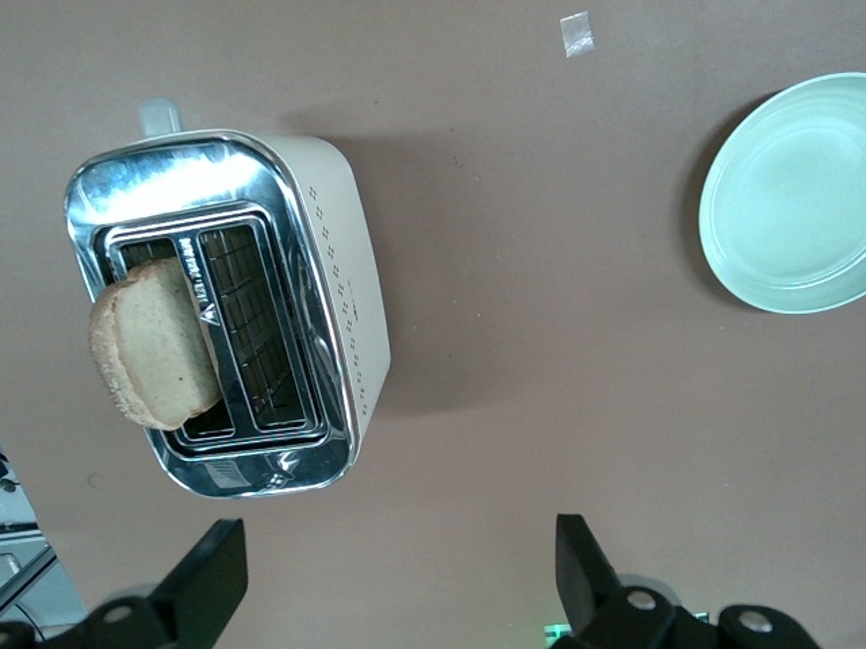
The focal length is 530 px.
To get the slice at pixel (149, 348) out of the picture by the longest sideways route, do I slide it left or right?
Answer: right
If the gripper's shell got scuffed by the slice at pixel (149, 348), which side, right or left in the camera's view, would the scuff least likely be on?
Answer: right
